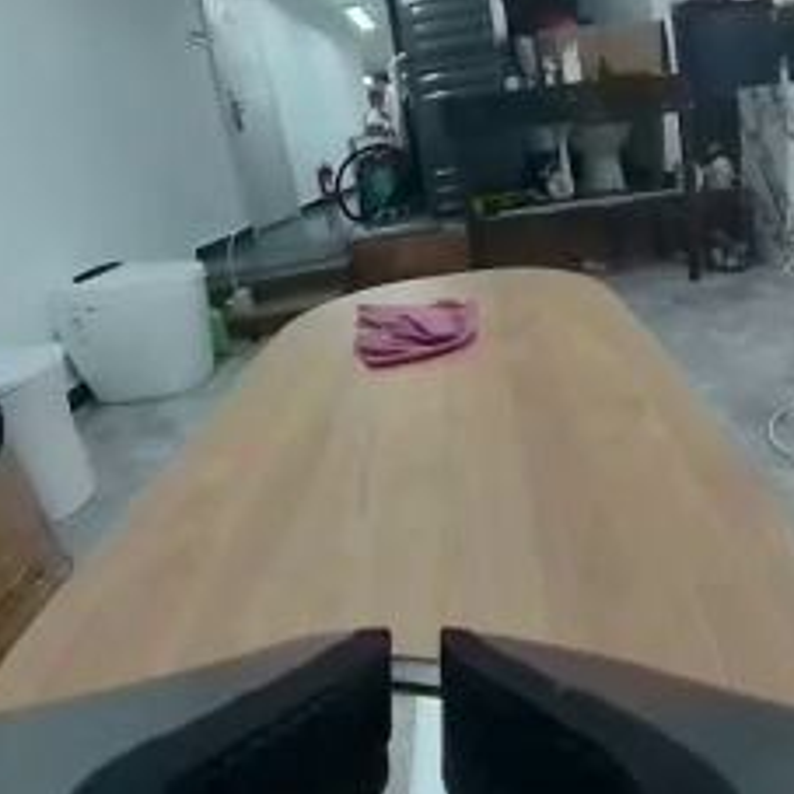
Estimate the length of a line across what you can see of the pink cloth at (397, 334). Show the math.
Physical span: about 14.5 cm
Edges: (353, 338), (472, 329)
Span in the image = sqrt((472 - 353)^2 + (338 - 329)^2) = 119 px
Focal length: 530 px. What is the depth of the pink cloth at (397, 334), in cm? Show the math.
Depth = focal length * physical span / span in the image = 530 * 14.5 / 119 = 64.6 cm
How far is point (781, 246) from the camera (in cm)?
193.5
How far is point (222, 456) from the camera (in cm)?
46.8
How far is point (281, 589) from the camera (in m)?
0.303
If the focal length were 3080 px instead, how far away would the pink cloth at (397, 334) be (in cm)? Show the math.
Depth = focal length * physical span / span in the image = 3080 * 14.5 / 119 = 375.3 cm
